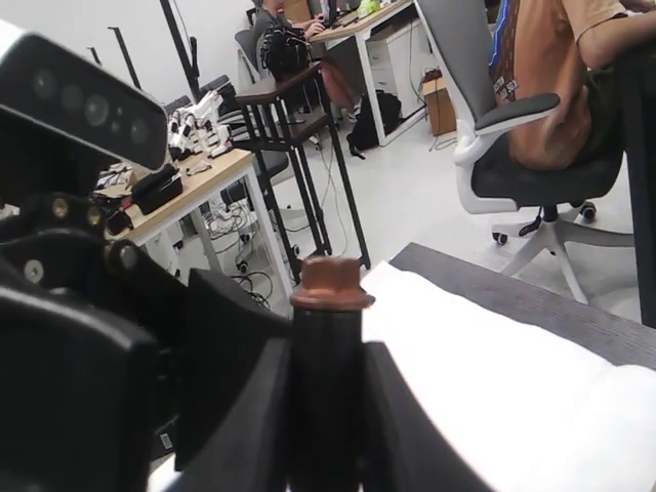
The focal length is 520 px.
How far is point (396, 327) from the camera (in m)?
0.669
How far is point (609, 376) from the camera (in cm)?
49.7
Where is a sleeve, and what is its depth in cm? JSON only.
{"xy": [329, 400], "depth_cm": 11.4}
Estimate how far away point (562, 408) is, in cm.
48.5
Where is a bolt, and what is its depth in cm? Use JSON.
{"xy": [331, 284], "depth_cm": 11.7}
